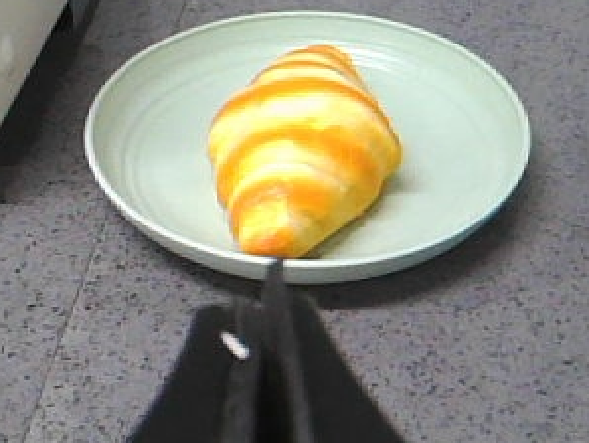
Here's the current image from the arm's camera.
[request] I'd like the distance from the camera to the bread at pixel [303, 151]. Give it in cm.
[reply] 38.4 cm
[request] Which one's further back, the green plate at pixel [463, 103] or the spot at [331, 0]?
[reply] the spot at [331, 0]
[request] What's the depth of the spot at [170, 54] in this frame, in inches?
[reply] 18.9 in
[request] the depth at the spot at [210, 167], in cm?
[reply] 44.1 cm
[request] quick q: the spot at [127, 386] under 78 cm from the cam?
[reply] yep
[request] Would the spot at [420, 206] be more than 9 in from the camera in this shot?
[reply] yep
